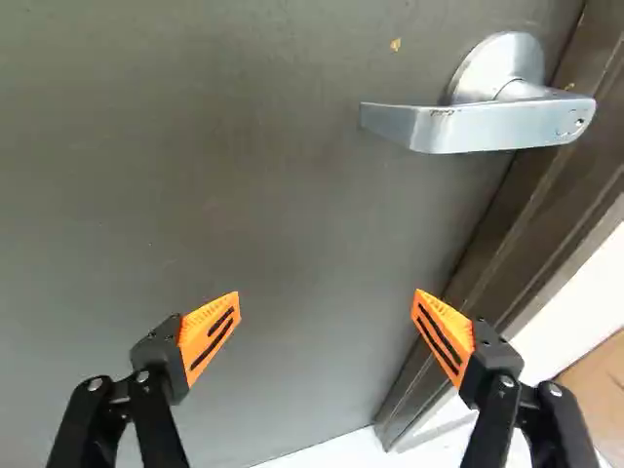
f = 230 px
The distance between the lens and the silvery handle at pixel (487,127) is 122 millimetres.
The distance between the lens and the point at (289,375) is 380 millimetres.
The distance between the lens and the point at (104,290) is 197 millimetres.
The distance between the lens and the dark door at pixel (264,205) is 188 millimetres.
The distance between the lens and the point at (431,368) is 434 millimetres.
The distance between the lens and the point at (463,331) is 129 millimetres.
